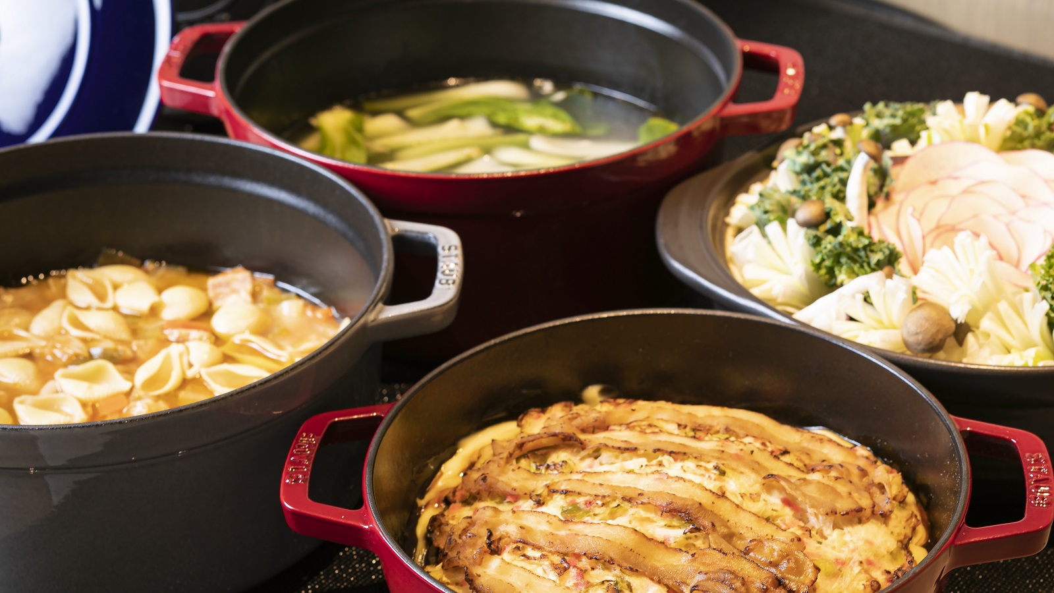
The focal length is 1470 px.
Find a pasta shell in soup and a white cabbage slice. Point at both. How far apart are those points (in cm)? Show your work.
Pasta shell in soup: pixel (92, 381), depth ~ 63.3 cm
White cabbage slice: pixel (778, 266), depth ~ 67.7 cm
Difference across the image ~ 30.8 cm
Depth difference = 67.7 - 63.3 = 4.4 cm
Total distance = sqrt(difference across the image**2 + depth difference**2) = sqrt(30.8**2 + 4.4**2) = 31.1 cm
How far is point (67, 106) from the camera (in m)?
0.79
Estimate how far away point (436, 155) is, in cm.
80.7
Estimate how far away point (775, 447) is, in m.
0.59
